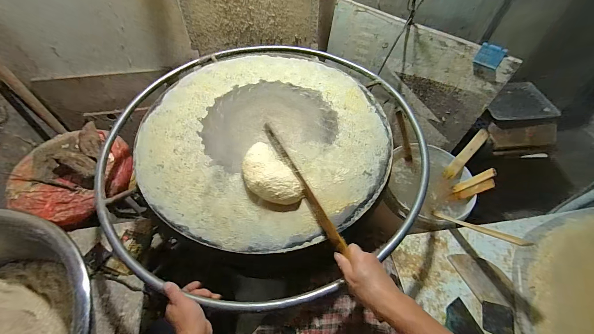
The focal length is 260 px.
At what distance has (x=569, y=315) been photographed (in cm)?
59.7

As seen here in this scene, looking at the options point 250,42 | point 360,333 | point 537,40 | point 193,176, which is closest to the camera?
point 360,333

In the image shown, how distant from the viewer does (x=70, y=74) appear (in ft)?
3.309

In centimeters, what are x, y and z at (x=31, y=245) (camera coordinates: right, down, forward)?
(-67.2, 20.0, 66.0)

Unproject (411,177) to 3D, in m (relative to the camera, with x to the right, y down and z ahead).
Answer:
(0.381, 0.036, 0.869)

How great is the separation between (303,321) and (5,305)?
678 mm

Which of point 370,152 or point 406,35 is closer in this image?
point 370,152

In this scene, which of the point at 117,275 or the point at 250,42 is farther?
the point at 250,42

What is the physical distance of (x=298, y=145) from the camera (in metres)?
0.646

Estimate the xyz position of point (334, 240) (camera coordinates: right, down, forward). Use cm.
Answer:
(7.2, 13.9, 49.4)

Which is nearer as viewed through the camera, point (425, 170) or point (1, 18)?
point (425, 170)

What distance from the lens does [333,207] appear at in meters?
0.563

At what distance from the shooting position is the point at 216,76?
2.588 feet

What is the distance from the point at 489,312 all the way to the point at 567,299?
17.6 cm

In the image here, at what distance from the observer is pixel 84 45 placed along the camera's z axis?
0.934 meters

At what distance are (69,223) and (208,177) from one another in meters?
0.464

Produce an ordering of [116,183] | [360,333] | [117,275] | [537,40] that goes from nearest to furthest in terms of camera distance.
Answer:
[360,333], [117,275], [116,183], [537,40]

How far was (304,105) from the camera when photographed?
2.391 feet

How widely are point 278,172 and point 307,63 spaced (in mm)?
453

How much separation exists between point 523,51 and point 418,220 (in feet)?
4.744

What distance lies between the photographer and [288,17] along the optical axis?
977 mm

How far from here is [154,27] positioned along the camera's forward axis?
916 mm

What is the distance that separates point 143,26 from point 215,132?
1.890 feet
